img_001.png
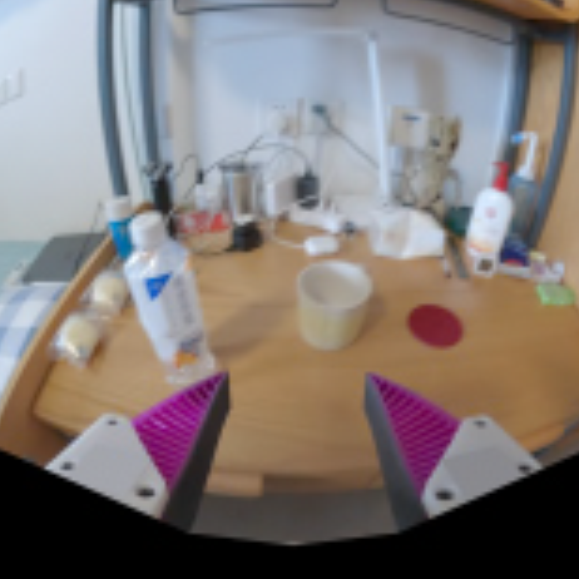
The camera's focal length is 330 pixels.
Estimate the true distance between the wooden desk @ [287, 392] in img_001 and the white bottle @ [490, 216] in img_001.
46.5cm
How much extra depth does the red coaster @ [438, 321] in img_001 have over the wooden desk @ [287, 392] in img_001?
8.7cm
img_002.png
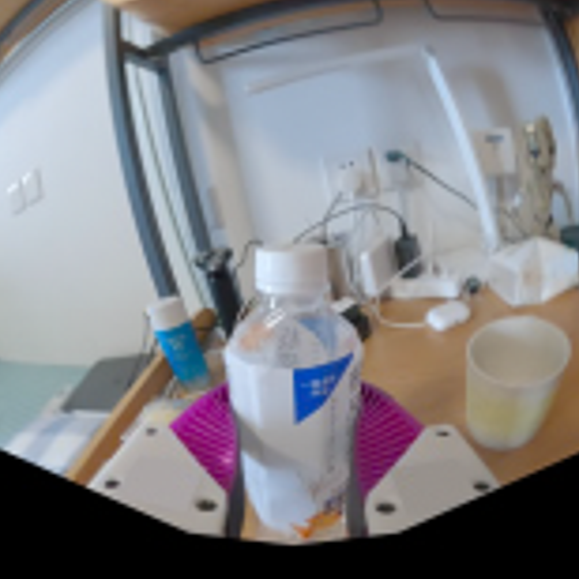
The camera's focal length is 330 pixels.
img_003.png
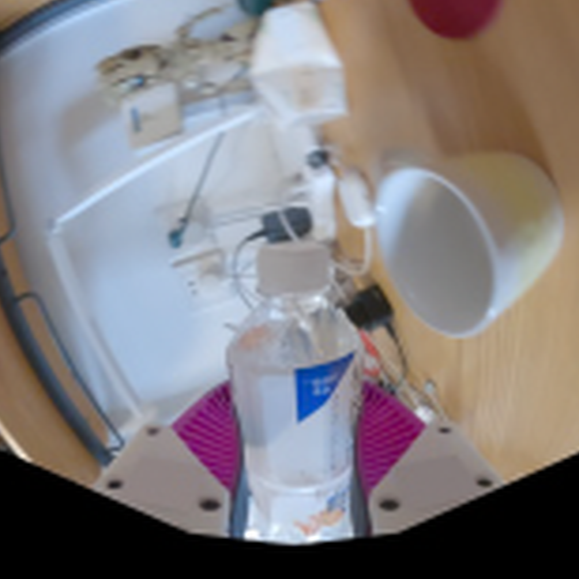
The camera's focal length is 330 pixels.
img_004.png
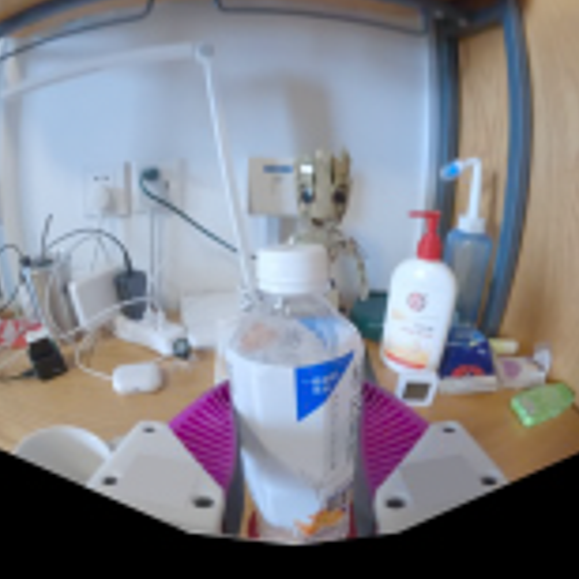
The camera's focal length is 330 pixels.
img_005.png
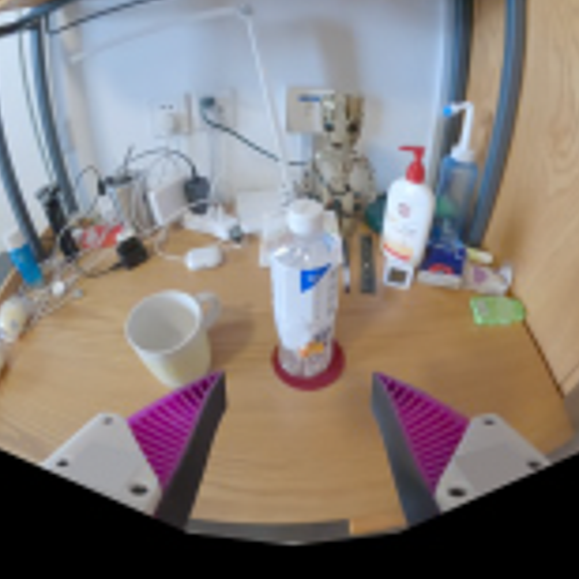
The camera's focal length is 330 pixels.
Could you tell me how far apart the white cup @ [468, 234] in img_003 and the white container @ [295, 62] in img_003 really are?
24.2cm
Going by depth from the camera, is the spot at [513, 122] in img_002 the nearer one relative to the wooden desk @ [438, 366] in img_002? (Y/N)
N
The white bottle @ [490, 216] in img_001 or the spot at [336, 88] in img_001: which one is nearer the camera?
the white bottle @ [490, 216] in img_001
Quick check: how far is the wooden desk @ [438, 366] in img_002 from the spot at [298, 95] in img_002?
48.4cm
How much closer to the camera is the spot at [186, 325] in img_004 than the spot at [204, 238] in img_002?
14.7cm
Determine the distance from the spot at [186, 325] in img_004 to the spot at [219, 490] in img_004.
39.3cm
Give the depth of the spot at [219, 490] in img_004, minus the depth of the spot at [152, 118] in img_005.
-47.2cm
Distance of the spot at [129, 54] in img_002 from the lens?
35.7cm
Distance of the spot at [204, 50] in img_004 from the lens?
31.8cm
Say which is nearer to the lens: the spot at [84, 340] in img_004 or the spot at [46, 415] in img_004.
the spot at [46, 415] in img_004
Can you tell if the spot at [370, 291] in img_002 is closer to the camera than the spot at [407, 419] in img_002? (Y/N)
N
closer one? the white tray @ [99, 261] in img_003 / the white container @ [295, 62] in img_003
the white container
